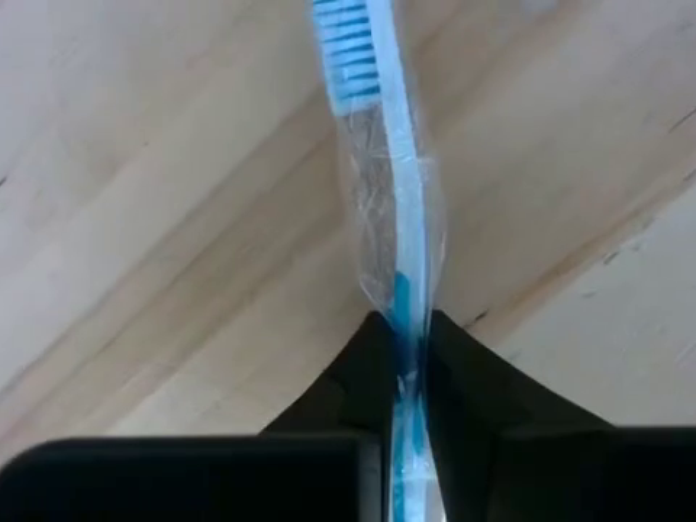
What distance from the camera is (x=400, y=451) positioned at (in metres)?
0.098

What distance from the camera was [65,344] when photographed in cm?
10.7

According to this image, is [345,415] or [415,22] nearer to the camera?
[345,415]

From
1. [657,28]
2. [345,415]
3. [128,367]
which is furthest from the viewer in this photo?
[128,367]

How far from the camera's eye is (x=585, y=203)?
3.54 inches

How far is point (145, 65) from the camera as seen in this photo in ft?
0.314

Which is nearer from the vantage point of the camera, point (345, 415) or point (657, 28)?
point (345, 415)

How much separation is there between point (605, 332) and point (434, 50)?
0.066 metres

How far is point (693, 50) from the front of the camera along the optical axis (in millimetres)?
83

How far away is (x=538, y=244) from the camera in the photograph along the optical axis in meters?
0.092

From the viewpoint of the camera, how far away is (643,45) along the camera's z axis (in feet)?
0.276

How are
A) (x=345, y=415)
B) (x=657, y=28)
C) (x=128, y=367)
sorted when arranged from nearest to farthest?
(x=345, y=415)
(x=657, y=28)
(x=128, y=367)

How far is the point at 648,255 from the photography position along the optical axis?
0.090m

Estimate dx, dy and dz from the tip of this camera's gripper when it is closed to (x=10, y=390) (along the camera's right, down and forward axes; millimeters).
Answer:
(-93, 12, 2)

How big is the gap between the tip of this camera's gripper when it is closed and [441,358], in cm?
2.7

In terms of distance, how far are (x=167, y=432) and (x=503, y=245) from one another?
0.084 meters

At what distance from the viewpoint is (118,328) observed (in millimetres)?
105

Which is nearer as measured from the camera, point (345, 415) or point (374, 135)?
point (345, 415)

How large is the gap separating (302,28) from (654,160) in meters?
0.072

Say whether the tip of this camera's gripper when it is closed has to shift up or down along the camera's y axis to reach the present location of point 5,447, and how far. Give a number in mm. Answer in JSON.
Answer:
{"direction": "down", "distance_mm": 26}

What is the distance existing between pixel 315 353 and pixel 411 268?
0.026m

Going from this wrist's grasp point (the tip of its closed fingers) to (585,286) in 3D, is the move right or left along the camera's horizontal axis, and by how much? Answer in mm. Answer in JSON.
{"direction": "right", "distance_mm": 32}

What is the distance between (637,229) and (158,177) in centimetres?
9.7

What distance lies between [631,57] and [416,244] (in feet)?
0.174

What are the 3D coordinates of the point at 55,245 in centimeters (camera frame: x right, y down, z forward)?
(-6.3, -0.3, 10.4)

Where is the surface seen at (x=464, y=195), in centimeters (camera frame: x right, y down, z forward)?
(2.3, -1.3, 9.2)

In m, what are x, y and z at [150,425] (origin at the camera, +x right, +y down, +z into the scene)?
(-0.044, 0.037, 0.108)
